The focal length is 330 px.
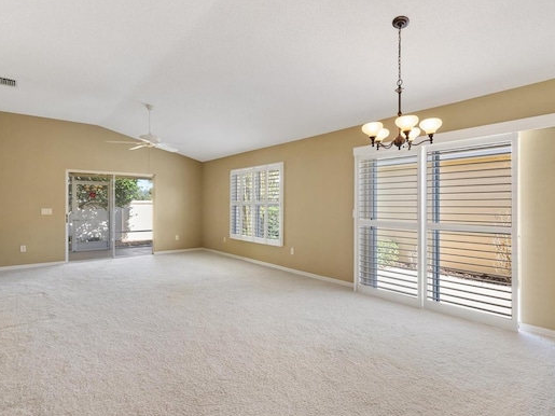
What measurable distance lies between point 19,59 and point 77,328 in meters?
3.33

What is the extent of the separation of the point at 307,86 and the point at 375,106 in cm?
95

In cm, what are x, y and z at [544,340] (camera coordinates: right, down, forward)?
(259, 128, 310)

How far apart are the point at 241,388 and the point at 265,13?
10.0 feet

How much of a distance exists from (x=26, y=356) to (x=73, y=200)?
19.4 feet

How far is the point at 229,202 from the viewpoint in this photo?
26.8ft

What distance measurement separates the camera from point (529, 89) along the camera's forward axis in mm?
3265

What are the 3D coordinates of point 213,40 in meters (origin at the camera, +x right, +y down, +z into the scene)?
(-0.65, -1.74, 3.43)

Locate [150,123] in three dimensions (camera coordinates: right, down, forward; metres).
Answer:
(-2.52, -1.69, 6.63)

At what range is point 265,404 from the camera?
2.16 metres

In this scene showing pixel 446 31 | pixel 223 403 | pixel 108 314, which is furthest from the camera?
pixel 108 314

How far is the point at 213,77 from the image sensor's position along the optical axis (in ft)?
13.9

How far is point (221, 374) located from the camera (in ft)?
8.34

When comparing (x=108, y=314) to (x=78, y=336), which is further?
(x=108, y=314)

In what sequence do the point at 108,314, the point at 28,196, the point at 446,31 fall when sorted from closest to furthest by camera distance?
1. the point at 446,31
2. the point at 108,314
3. the point at 28,196

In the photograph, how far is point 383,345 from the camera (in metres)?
3.03

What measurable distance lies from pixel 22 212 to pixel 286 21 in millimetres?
6633

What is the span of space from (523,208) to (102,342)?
4.40 metres

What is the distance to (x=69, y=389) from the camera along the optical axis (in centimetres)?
235

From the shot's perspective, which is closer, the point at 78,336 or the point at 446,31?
the point at 446,31

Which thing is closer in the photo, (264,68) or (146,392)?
(146,392)

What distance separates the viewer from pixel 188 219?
9029 mm

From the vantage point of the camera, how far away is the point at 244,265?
695 centimetres
